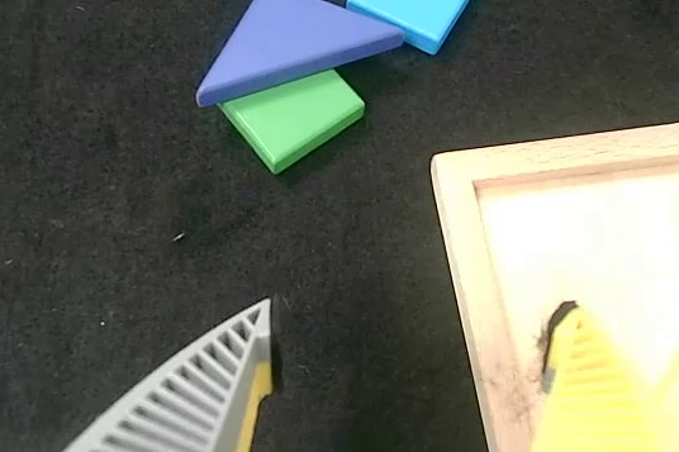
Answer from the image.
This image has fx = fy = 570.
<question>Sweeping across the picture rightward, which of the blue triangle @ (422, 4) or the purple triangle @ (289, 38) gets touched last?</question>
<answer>the blue triangle</answer>
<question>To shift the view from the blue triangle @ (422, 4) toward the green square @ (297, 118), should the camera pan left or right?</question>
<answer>left</answer>
